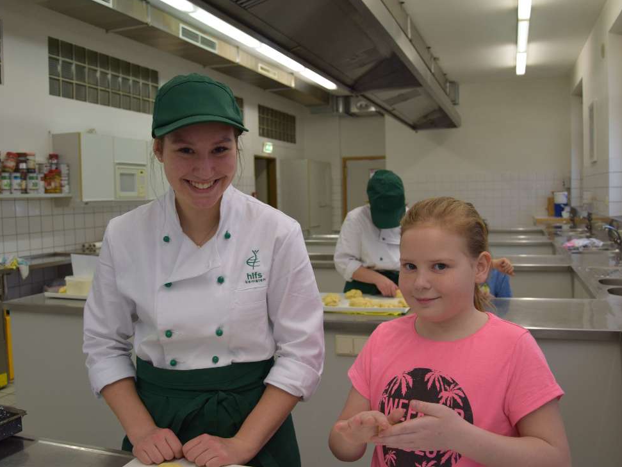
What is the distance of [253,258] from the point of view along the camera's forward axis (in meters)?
1.31

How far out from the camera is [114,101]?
5.72 metres

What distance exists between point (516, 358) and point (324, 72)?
2.33 m

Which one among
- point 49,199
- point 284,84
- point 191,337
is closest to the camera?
point 191,337

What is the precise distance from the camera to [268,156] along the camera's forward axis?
8.52 meters

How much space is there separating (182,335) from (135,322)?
18 cm

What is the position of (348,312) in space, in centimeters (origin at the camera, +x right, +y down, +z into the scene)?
(16, 33, 240)

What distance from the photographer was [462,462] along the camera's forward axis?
103 centimetres

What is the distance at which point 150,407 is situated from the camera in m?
1.31

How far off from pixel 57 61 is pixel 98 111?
0.59 meters

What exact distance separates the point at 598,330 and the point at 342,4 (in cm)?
158

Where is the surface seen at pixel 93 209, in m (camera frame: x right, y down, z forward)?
(-2.12, -0.24, 5.53)

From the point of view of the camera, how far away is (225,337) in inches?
50.3

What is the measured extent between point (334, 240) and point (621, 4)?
3.06 metres

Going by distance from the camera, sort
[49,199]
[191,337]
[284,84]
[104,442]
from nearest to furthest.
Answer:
[191,337], [104,442], [49,199], [284,84]

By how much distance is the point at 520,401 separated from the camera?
3.37ft

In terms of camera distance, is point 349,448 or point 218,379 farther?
point 218,379

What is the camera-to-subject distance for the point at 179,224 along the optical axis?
133 centimetres

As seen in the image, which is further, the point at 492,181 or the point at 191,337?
the point at 492,181

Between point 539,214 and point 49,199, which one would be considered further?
point 539,214

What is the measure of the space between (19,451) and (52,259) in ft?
13.2

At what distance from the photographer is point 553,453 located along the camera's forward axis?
99cm

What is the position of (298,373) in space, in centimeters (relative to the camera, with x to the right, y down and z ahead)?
(-3, 32, 127)
